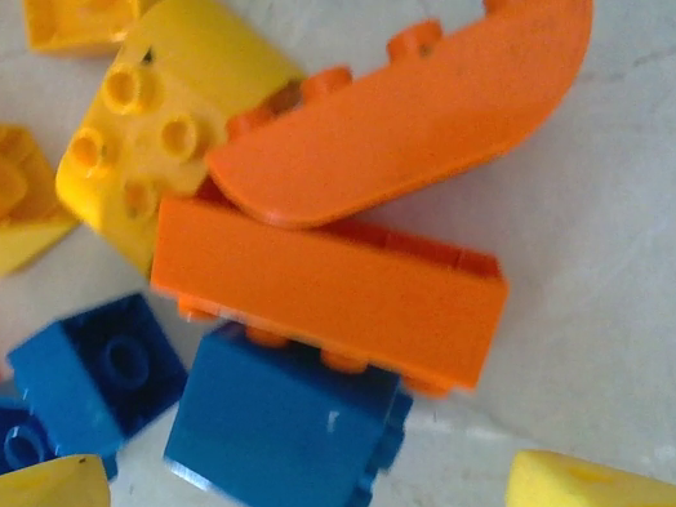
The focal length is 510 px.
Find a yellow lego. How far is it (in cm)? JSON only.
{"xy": [192, 66], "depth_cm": 10.2}
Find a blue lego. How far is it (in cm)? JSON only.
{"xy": [293, 435], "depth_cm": 9.6}
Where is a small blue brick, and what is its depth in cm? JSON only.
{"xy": [9, 435], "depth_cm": 13.6}
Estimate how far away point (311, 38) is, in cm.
11.1
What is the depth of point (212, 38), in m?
0.104
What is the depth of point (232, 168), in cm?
8.9
